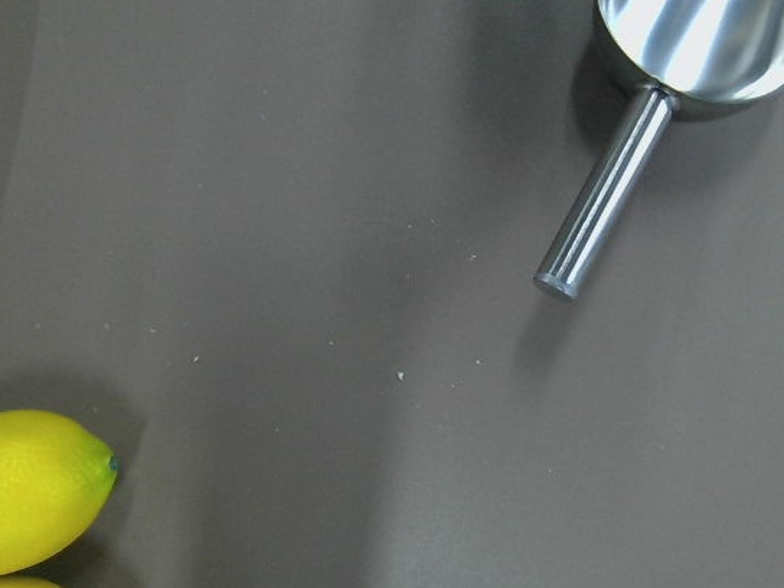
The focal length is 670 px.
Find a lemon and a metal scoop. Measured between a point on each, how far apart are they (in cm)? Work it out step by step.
Lemon: pixel (54, 470), depth ≈ 27.3 cm
Metal scoop: pixel (704, 38), depth ≈ 29.2 cm
Difference in the image plane ≈ 33.0 cm
Depth difference = 29.2 - 27.3 = 1.9 cm
Distance = √(difference in the image plane² + depth difference²) = √(33.0² + 1.9²) = 33.1 cm
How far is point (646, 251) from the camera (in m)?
0.319
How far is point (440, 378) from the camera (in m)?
0.318
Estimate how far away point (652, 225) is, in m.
0.319
